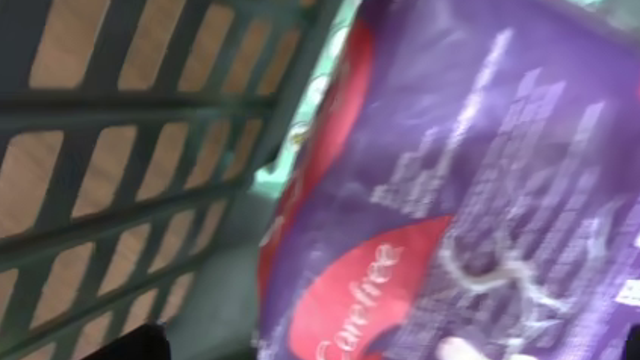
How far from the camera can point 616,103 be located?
0.366 feet

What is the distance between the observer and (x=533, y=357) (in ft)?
0.449

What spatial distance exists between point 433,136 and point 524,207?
1.20 inches

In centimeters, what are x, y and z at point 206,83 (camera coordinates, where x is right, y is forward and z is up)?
(-3.3, 15.2, 2.9)

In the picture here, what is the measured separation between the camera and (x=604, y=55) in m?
0.108

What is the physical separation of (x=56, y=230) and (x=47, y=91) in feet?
0.133

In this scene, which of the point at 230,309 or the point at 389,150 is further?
the point at 230,309

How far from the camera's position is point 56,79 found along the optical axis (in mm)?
106

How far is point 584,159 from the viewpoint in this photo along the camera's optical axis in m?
0.116

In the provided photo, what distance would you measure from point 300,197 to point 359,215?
0.016 m

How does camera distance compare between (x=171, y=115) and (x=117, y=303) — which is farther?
(x=117, y=303)

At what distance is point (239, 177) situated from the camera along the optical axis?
0.678ft

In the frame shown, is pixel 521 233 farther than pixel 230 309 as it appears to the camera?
No

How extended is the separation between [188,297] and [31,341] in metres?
0.085

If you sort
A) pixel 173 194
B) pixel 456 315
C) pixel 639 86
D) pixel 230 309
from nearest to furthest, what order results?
pixel 639 86 < pixel 456 315 < pixel 173 194 < pixel 230 309

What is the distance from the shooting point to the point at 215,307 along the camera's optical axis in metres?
0.239

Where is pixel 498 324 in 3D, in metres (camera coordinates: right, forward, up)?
(0.050, 0.132, -0.040)

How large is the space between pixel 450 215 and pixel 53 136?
3.61 inches

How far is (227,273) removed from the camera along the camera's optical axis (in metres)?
0.232

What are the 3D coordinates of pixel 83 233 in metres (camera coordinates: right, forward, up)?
(-0.062, 0.140, -0.014)

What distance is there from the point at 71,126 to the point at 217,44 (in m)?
0.048

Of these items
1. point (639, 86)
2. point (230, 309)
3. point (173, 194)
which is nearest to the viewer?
point (639, 86)

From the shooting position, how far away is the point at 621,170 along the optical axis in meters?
0.117
